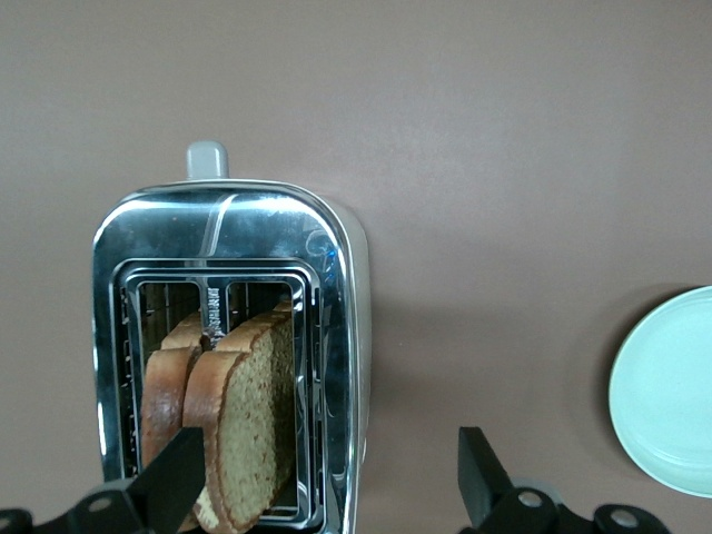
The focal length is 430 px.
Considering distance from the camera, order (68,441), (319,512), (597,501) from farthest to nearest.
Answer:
(68,441), (597,501), (319,512)

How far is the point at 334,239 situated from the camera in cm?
22.9

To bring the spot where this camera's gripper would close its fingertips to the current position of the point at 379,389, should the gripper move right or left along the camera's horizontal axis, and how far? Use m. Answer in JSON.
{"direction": "right", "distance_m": 0.031}

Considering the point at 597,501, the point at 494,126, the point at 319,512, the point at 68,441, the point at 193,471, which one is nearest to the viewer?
the point at 193,471

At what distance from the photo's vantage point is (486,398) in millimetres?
421

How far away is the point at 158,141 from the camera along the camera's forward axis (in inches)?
16.31

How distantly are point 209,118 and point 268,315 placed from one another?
0.243 m

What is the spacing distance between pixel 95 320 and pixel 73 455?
0.312 metres

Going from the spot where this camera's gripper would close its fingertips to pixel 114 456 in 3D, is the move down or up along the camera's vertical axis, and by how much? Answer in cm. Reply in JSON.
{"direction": "down", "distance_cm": 4.6}

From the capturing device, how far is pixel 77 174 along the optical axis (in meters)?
0.422

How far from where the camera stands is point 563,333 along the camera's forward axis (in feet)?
1.344

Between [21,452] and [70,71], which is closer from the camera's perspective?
[70,71]

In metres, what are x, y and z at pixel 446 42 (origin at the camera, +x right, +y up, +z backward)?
(0.079, 0.208, -0.389)

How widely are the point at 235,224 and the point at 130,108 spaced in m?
0.273

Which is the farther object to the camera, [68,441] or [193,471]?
[68,441]

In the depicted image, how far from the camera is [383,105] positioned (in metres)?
0.399

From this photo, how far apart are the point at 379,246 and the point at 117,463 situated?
266 millimetres

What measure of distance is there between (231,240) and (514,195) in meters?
0.277

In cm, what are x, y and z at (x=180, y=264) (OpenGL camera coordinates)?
(-9.8, 0.4, -23.5)

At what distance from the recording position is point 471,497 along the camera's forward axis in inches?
5.18

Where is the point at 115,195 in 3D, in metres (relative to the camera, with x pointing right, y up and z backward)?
(-0.241, 0.076, -0.422)

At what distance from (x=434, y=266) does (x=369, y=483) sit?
0.230 meters

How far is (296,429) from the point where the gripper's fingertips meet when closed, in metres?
0.089

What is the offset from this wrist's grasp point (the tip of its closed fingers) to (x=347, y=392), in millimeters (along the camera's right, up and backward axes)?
(4, -5, -77)

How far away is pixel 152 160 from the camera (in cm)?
41.7

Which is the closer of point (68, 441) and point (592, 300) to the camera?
point (592, 300)

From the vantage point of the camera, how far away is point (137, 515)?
0.104 meters
